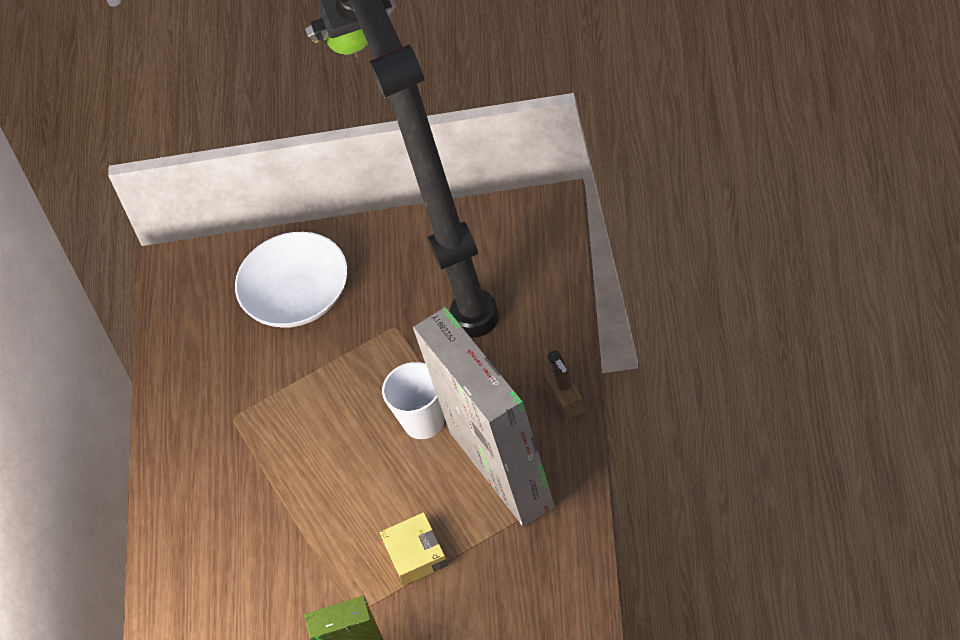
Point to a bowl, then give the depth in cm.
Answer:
(291, 279), 423.8 cm

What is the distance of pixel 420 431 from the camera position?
399.7 centimetres

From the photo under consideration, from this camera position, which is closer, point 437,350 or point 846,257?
point 437,350

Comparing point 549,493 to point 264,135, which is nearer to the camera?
point 549,493

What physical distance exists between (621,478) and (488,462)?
0.822 meters

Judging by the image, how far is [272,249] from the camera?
4.246 meters

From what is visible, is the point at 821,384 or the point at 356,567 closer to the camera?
the point at 356,567

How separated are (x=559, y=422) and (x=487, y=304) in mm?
231

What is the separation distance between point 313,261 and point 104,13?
147.0 cm

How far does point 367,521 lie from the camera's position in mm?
3955

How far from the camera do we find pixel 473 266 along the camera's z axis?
13.192ft

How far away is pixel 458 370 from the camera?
3.736 m

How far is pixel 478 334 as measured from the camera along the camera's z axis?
4.103 m

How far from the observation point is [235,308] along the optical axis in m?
4.230

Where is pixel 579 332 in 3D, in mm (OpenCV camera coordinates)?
(150, 19, 4083)

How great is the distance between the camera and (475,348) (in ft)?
12.311

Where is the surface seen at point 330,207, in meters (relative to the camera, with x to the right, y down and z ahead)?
(-0.242, -0.182, 4.361)

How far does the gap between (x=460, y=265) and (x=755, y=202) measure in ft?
3.592
